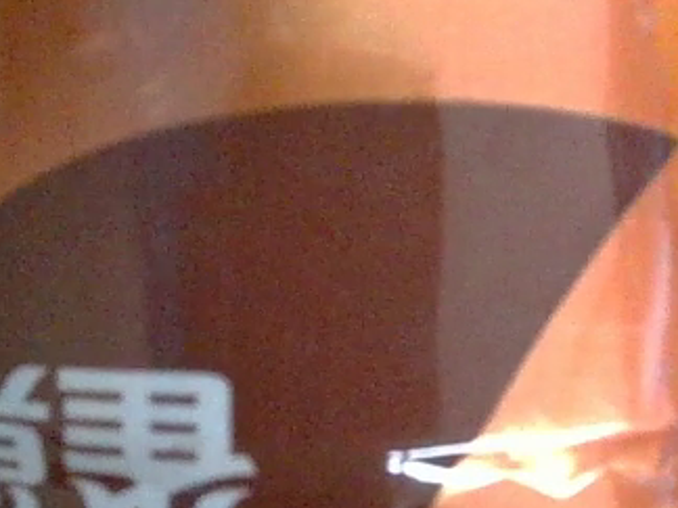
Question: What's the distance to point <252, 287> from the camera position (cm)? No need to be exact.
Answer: Roughly 5 centimetres from the viewpoint.

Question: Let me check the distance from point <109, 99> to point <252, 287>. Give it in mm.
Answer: The distance is about 15 millimetres.

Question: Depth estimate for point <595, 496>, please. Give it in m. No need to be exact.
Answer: Looks like 0.05 metres.

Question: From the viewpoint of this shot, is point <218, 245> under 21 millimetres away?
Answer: Nope

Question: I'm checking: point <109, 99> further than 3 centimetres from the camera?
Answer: Yep

